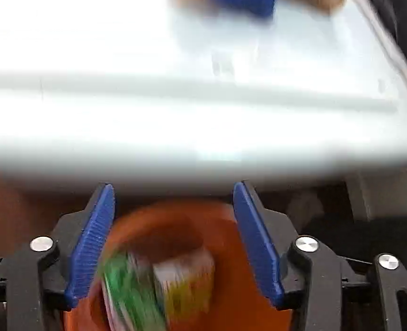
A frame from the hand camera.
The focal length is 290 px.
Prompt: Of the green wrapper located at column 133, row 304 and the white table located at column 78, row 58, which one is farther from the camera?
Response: The green wrapper sits farther back.

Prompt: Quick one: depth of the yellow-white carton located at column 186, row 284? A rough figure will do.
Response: Somewhere near 405mm.

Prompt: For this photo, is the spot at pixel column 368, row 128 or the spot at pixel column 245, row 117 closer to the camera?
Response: The spot at pixel column 245, row 117 is closest.

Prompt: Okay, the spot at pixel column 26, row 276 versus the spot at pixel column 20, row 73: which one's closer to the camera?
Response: Pretty sure it's the spot at pixel column 26, row 276.

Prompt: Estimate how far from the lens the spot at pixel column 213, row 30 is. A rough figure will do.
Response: About 265mm.

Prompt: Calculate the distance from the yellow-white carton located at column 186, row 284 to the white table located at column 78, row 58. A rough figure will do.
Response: Somewhere around 337mm.

